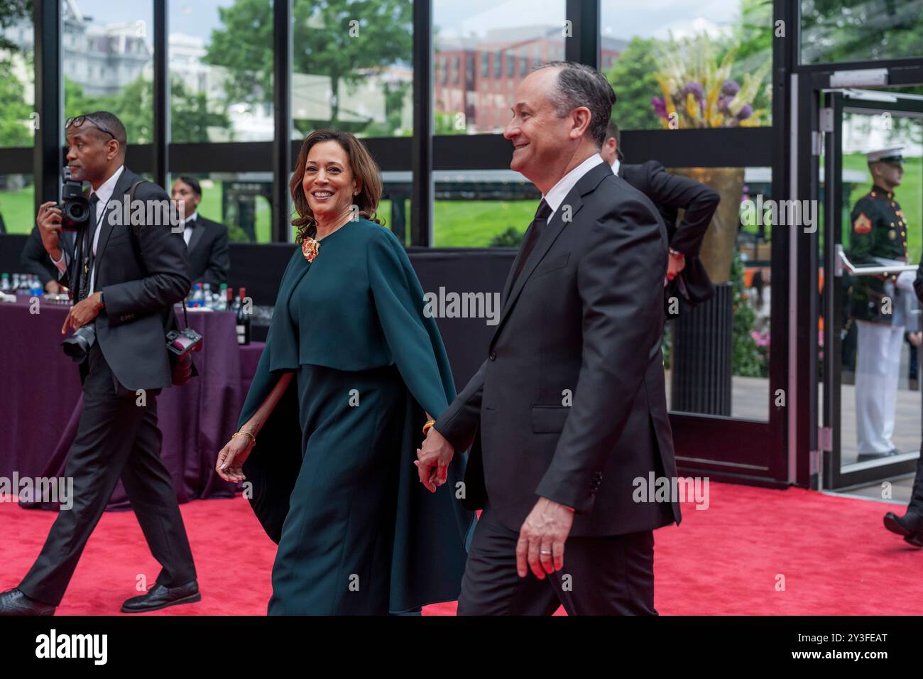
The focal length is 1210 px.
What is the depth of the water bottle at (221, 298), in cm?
670.7
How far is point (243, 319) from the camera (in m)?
6.54
